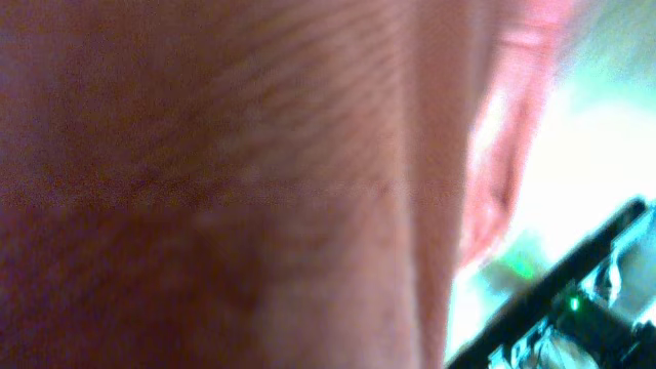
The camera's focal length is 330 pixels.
Is distance camera to the spot at (584, 155) smaller than 200 mm?
[A] Yes [B] No
[B] No

Estimate the distance from the camera to the spot at (580, 168).
[A] 1405 mm [B] 676 mm [C] 157 mm [D] 325 mm
[D] 325 mm

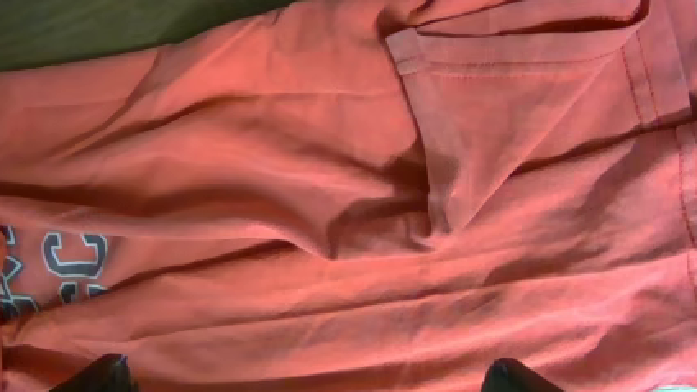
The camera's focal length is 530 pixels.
Is distance camera to the spot at (309, 43) smaller than 400 mm?
[A] Yes [B] No
[A] Yes

Estimate the distance from the camera to the spot at (171, 118).
[A] 434 mm [B] 282 mm
[B] 282 mm

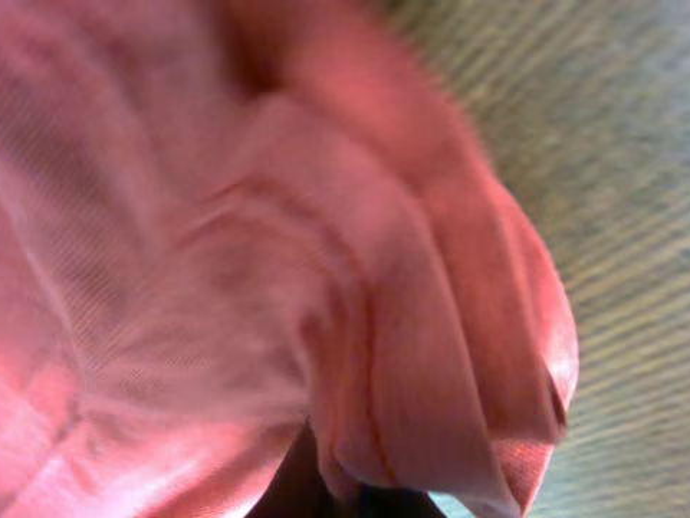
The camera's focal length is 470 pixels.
Is distance camera to the spot at (314, 161) smaller than 40 mm?
[A] Yes [B] No
[B] No

Estimate the distance from the camera to the spot at (105, 98).
[A] 128 mm [B] 73 mm
[B] 73 mm

